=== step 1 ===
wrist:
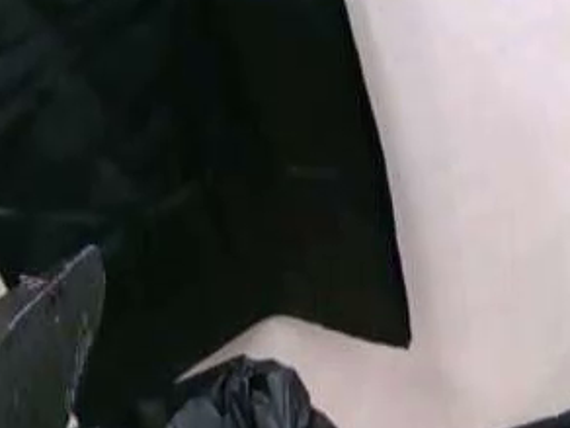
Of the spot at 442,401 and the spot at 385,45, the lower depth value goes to the spot at 385,45.
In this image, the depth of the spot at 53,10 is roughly 41.4cm.
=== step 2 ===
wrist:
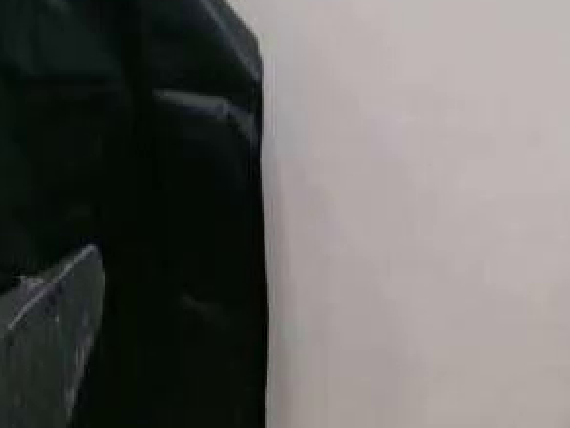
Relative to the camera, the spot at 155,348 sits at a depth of 50.3cm.
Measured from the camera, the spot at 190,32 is 43.3cm away.
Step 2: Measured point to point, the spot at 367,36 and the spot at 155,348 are 24.5cm apart.
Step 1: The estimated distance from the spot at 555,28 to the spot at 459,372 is 23.0cm.
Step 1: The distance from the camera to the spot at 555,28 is 43.5cm.
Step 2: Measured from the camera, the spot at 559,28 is 47.0cm away.
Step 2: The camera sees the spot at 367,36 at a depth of 47.4cm.
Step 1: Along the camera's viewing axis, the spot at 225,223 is 49.2cm out.
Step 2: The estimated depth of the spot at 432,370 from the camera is 52.0cm.
